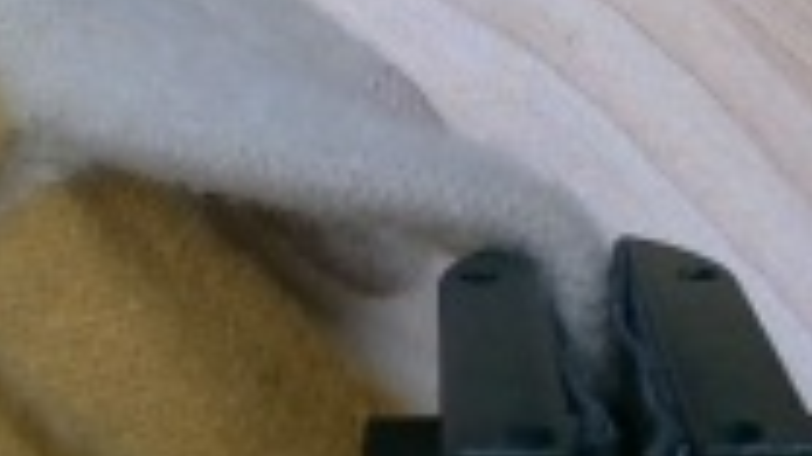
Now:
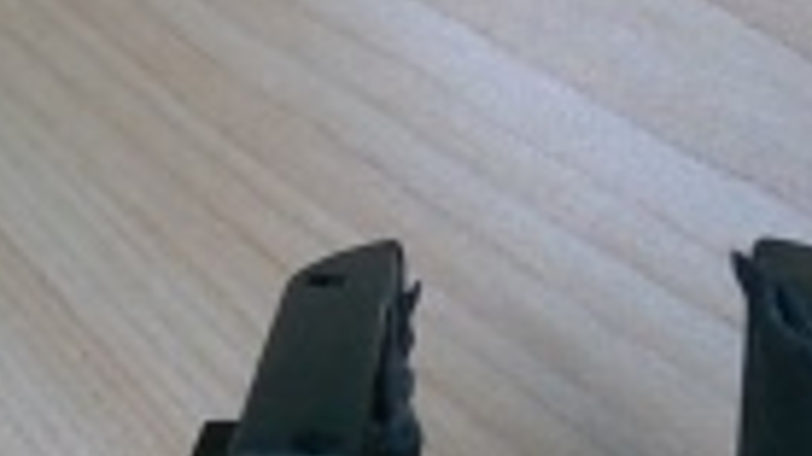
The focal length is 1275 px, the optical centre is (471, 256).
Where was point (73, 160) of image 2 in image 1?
hidden
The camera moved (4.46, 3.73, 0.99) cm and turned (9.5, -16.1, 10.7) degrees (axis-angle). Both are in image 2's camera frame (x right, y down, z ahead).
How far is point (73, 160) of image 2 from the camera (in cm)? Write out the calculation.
Same point in image 1: hidden, so can't triangulate
Estimated depth ≈ 15.8 cm
